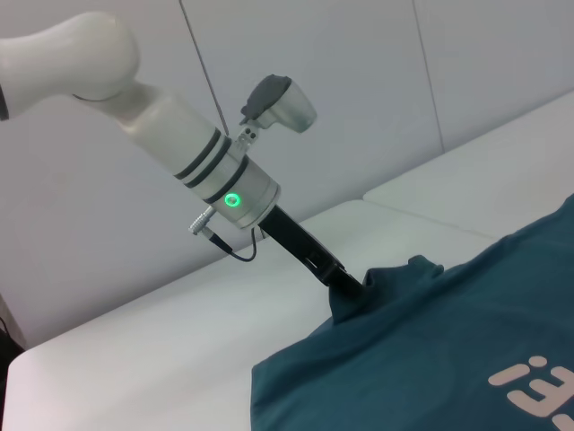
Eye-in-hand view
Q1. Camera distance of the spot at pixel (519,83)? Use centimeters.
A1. 105.3 cm.

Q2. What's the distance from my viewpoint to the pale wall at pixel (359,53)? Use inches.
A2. Around 35.8 in.

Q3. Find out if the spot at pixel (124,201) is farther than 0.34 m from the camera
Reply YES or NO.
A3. YES

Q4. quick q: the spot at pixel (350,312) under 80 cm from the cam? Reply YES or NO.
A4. YES

